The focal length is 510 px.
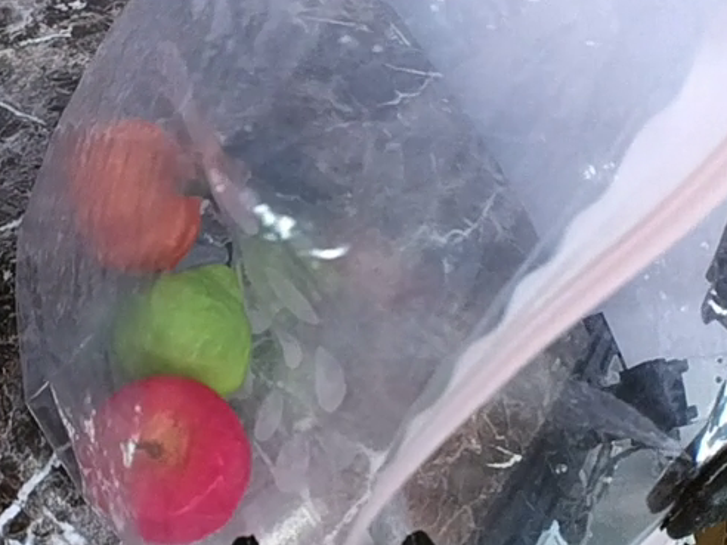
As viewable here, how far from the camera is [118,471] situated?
9.10 inches

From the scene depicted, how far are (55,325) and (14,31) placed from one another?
0.22m

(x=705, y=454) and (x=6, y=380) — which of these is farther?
(x=6, y=380)

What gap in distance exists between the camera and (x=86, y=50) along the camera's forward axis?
0.31 metres

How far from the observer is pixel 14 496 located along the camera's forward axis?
19.1cm

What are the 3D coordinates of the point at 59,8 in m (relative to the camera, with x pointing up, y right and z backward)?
(0.207, -0.228, -0.304)

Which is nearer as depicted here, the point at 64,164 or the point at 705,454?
the point at 705,454

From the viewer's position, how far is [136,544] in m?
0.22

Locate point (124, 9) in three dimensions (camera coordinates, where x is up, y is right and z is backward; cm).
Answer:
(21.8, -19.0, -34.5)

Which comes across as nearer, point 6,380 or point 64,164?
point 6,380

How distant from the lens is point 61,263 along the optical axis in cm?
25.2

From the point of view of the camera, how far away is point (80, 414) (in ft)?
0.76

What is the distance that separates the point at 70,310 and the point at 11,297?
35mm

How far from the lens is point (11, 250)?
9.23 inches

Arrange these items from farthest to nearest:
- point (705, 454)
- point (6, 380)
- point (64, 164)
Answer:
point (64, 164) > point (6, 380) > point (705, 454)

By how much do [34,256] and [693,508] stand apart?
0.30 m

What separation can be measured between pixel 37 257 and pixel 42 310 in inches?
1.25

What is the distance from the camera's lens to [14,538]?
182 millimetres

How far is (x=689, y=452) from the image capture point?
2.74 inches

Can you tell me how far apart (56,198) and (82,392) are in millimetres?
117

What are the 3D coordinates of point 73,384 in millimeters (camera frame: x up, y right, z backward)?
(-60, -154, -235)

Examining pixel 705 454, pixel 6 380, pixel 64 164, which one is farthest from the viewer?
pixel 64 164
